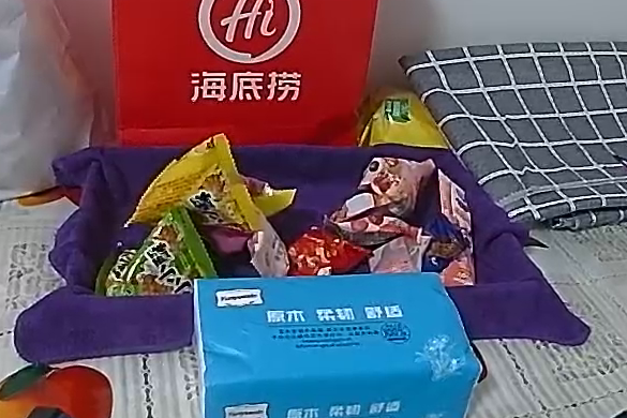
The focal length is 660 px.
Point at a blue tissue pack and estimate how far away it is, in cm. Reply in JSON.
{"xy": [301, 359], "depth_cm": 34.2}
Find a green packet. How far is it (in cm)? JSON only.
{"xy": [170, 257], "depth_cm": 42.4}
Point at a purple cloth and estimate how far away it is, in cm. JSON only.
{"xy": [70, 326], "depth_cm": 38.1}
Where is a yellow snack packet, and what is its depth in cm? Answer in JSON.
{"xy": [200, 180], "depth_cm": 41.2}
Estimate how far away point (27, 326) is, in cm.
37.5
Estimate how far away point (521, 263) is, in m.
0.486
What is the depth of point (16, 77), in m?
0.458
